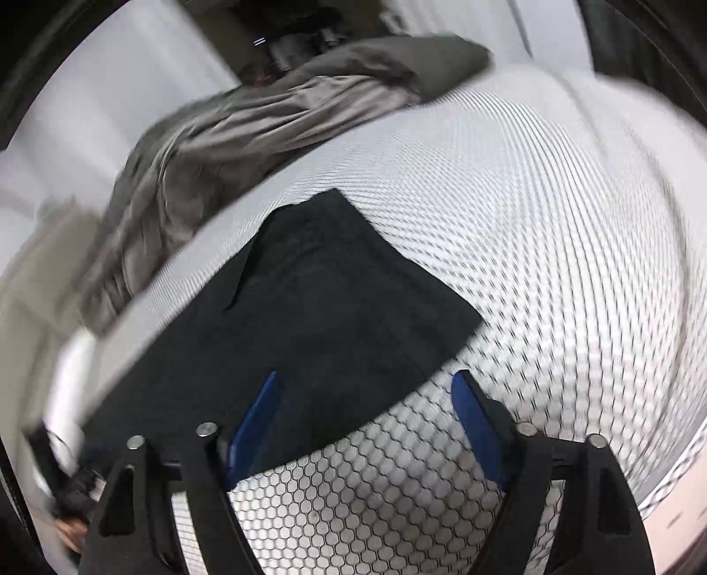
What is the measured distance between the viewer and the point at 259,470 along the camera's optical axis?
181 mm

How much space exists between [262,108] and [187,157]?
0.714 ft

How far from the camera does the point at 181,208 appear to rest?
0.585 meters

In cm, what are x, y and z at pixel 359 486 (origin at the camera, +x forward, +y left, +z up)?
(14.6, 0.3, -11.9)

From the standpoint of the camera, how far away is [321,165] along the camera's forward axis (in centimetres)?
46.3

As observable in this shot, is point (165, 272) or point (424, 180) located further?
point (165, 272)

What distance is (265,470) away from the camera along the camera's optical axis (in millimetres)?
179

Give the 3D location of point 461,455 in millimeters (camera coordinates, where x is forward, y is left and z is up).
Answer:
(132, -56, -89)

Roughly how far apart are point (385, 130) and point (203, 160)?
44.9 centimetres

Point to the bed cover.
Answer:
(553,266)

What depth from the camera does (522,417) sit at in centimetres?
12.5

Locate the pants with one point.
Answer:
(336, 319)

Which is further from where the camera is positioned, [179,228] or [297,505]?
[179,228]

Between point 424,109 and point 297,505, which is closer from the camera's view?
point 297,505

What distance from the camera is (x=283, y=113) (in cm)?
49.6

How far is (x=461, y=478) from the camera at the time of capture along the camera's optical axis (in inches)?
4.87

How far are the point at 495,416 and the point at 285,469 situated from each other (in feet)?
0.557

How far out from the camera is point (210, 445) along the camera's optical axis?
62 millimetres

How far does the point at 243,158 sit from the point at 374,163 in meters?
0.406
